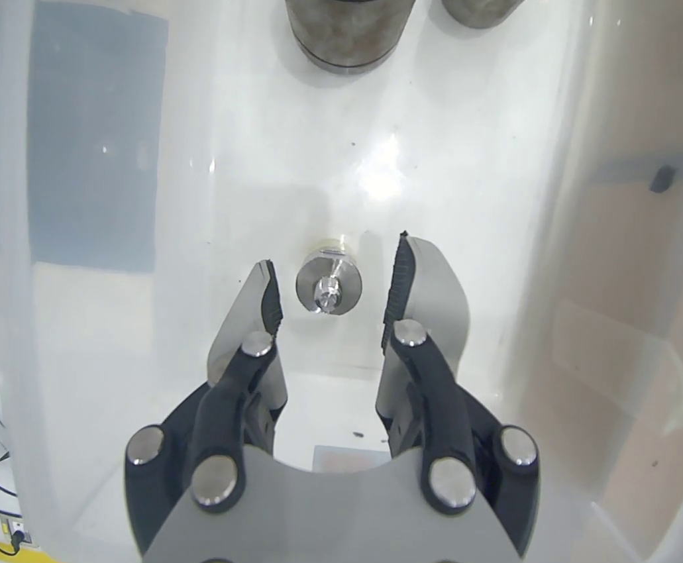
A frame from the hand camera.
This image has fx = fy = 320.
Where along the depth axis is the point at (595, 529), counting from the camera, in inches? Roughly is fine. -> The point at (595, 529) lies at roughly 4in from the camera.
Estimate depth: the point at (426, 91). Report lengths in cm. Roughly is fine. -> The distance between the lens and the point at (426, 91) is 14cm.
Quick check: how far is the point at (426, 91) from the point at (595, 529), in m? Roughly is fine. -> The vector from the point at (426, 91) to the point at (595, 529) has a length of 0.19m.
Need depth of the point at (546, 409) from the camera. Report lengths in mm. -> Looking through the camera, the point at (546, 409) is about 152mm away.
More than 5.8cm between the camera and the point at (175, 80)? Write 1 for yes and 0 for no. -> 1
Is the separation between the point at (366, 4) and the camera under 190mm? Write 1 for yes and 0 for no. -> 1
